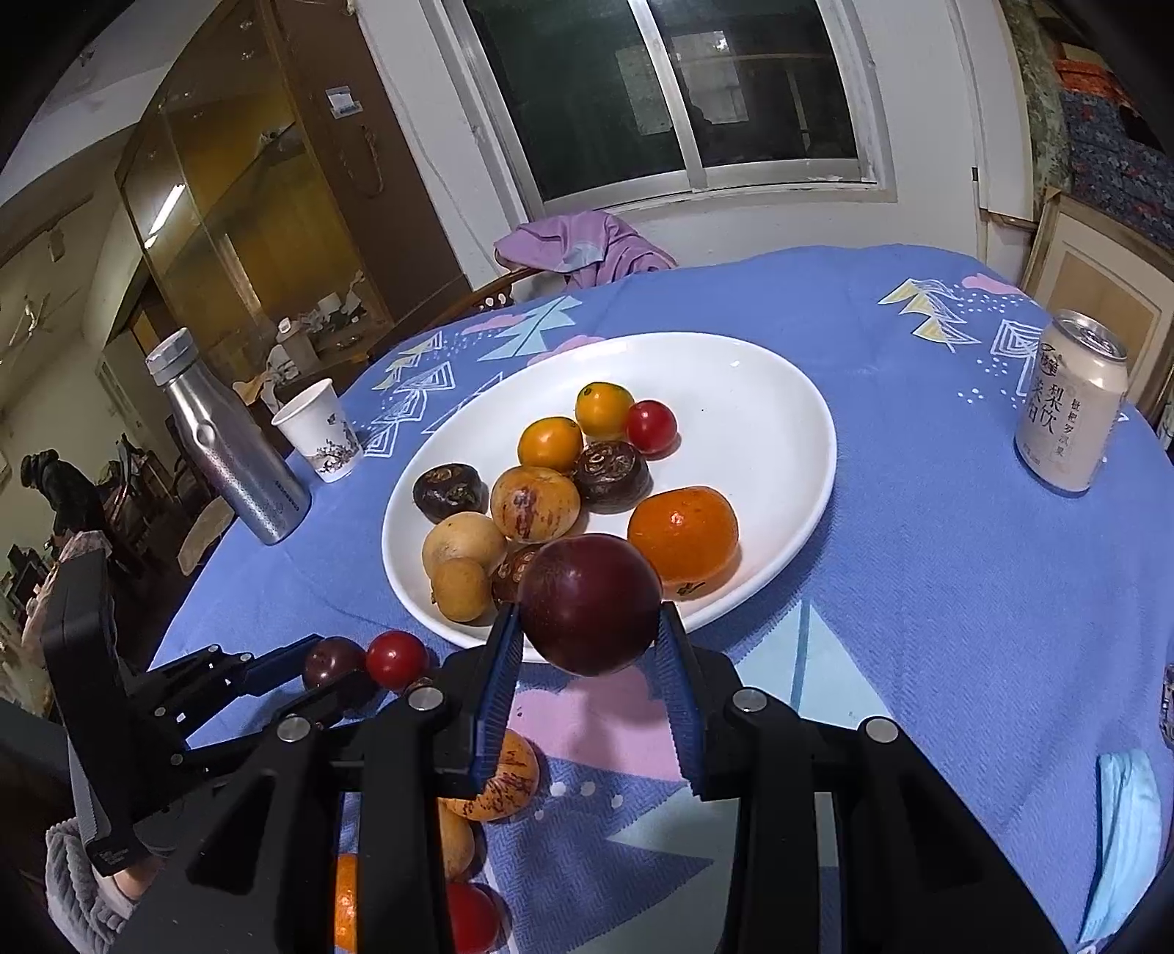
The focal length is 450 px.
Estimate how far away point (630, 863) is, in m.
0.12
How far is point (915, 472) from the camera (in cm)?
20.2
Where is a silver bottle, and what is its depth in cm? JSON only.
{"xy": [221, 435], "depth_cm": 28.6}
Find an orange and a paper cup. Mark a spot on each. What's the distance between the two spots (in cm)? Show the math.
Orange: pixel (687, 531), depth ≈ 16.6 cm
Paper cup: pixel (315, 425), depth ≈ 35.4 cm
Difference in the image plane ≈ 29.7 cm
Depth difference = 35.4 − 16.6 = 18.8 cm
Total distance = √(difference in the image plane² + depth difference²) = √(29.7² + 18.8²) = 35.2 cm
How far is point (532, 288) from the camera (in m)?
1.30
